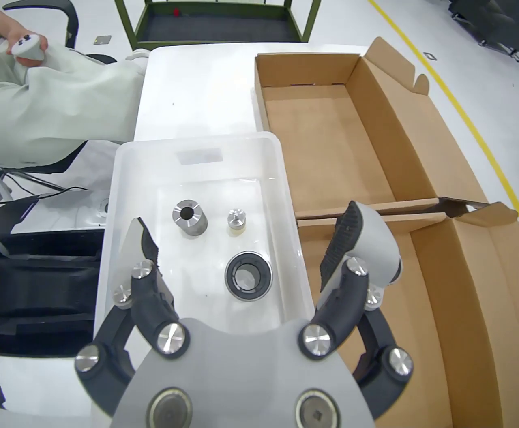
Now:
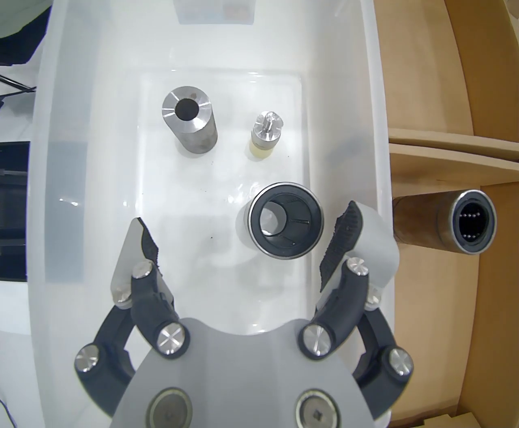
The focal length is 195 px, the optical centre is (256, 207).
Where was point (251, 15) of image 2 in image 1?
[221, 156]
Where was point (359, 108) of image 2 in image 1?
[281, 203]
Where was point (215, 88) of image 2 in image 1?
[205, 192]
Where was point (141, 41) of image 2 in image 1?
[159, 173]
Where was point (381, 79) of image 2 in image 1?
[287, 189]
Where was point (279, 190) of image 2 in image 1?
[242, 256]
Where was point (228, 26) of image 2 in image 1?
[209, 163]
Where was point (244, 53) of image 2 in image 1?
[221, 172]
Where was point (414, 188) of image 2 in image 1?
hidden
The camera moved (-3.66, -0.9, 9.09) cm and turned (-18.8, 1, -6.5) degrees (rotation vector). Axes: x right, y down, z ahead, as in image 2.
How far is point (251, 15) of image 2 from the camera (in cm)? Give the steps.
Same point in image 1: (221, 156)
Lens distortion: too large to triangulate
Depth: about 14.2 cm
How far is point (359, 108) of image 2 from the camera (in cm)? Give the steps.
Same point in image 1: (281, 203)
Lens distortion: small
Corrected for the turn = (281, 203) rotated by (18.8, -1, 6.5) degrees = (283, 139)
Parallax in x = 283 - 359 = -76 px
Pixels from centre = 283 - 256 = 27 px
Depth = (focal length * move right - pixels from centre * move ahead) / parallax = (195 * (-3.66) - 27 * 9.09) / (-76) = (-713.7 - 245.43) / (-76) = -959.13 / (-76) = 12.6 cm
